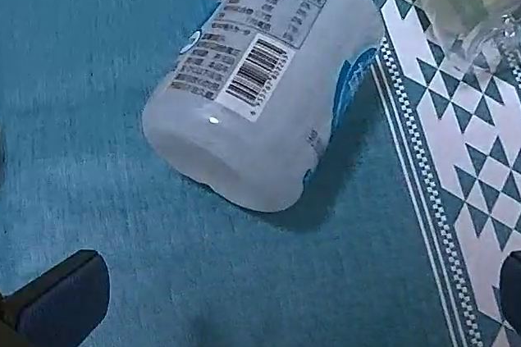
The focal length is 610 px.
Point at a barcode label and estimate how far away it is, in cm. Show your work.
Pixel: (260, 67)
Endpoints: (235, 111), (276, 41)
Apparent span = √((276 - 235)² + (111 - 41)²) = 81 px
Physical span ≈ 2.5 cm
Distance = focal length × physical span / apparent span = 610 × 2.5 / 81 = 18.8 cm
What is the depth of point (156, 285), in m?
0.212
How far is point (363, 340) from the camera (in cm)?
20.4
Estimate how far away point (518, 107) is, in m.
0.241
